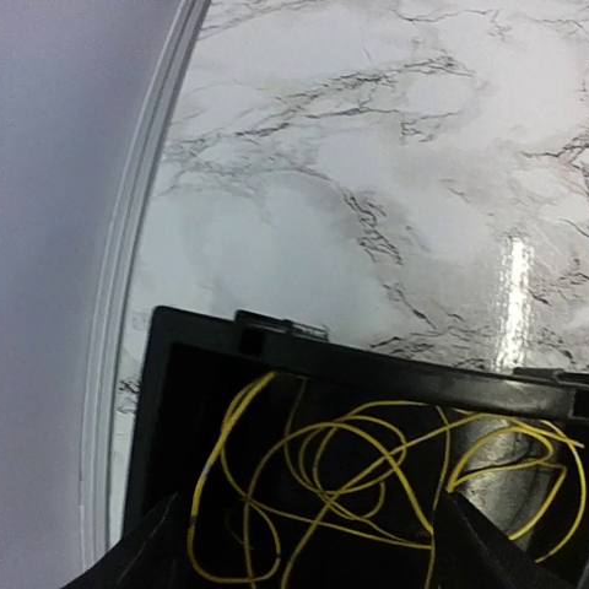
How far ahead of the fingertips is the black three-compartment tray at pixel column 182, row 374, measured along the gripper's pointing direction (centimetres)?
4.1 centimetres
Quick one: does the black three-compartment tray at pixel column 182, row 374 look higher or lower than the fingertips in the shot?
higher
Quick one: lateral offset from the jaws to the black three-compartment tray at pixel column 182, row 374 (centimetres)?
4.0 centimetres to the left
